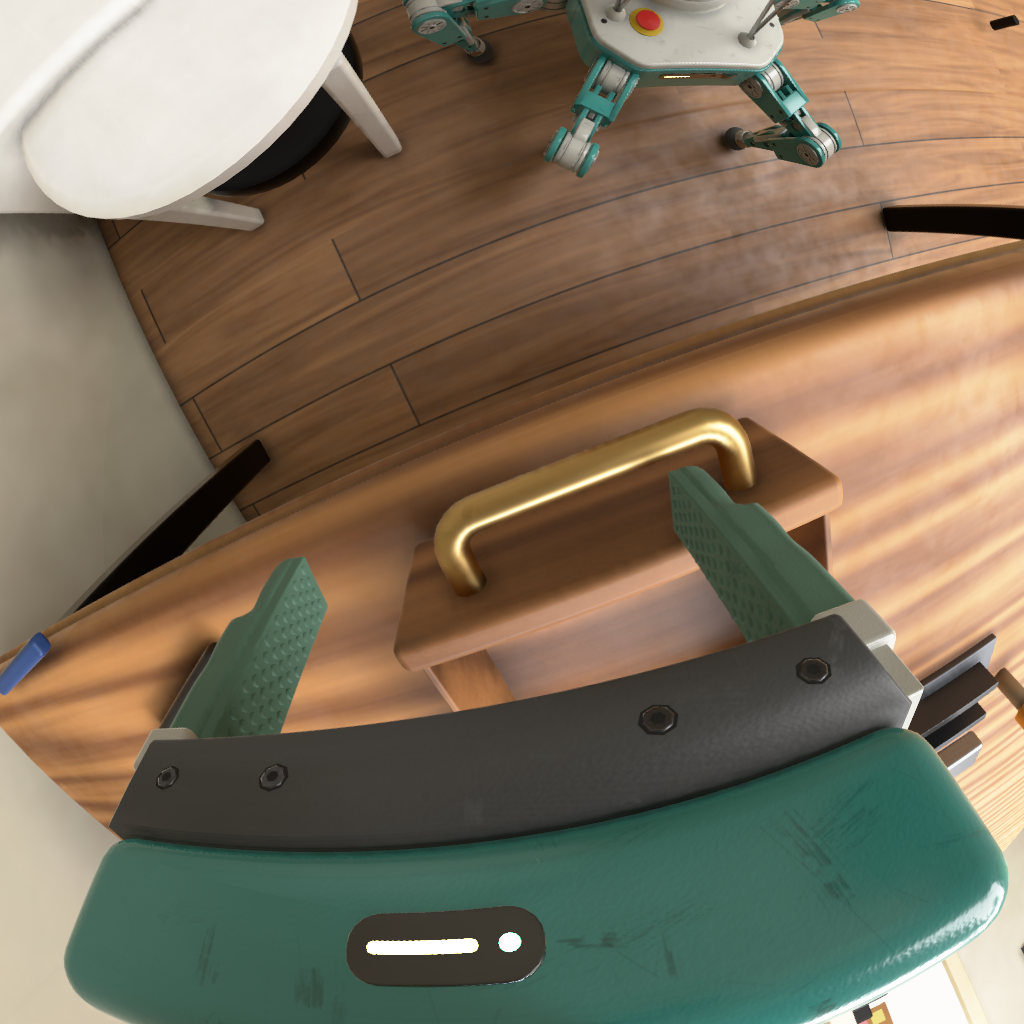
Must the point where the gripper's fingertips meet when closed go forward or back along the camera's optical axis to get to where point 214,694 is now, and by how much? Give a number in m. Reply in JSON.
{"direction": "back", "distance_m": 0.057}

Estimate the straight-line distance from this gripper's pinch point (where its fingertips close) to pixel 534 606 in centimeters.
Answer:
2.5

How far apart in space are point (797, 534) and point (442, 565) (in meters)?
0.135

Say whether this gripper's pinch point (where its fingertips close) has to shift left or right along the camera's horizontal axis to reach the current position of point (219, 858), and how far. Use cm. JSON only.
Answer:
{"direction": "left", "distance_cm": 2.8}

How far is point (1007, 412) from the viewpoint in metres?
0.222

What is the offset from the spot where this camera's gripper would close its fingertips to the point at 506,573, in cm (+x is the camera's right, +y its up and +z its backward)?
(0.5, -1.2, -2.4)

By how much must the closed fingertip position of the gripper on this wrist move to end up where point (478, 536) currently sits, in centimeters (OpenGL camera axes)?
(-0.6, -0.1, -5.6)

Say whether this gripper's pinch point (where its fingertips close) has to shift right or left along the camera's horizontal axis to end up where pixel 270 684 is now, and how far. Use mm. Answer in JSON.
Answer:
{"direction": "left", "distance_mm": 52}

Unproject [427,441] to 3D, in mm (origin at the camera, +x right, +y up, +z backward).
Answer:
(-44, 37, -269)

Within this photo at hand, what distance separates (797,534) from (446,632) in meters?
0.137

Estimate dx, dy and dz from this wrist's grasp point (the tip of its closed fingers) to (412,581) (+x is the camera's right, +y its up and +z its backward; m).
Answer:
(-0.031, -0.018, -0.045)

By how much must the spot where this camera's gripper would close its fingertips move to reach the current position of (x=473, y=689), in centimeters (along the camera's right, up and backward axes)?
(-0.9, -6.4, -5.4)

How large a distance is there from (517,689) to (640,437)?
0.162m

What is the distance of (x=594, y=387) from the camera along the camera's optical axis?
0.236 metres

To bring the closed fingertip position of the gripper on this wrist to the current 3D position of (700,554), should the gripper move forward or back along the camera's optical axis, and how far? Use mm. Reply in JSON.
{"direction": "back", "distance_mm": 23}

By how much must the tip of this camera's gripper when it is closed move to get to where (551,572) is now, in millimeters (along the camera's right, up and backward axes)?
(20, -10, -14)

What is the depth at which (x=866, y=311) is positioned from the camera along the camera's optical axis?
205 mm

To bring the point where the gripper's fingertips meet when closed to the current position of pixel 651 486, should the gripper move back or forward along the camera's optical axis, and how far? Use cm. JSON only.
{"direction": "forward", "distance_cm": 3.6}

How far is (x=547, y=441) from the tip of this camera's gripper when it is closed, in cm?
8.5

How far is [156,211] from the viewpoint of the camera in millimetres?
381
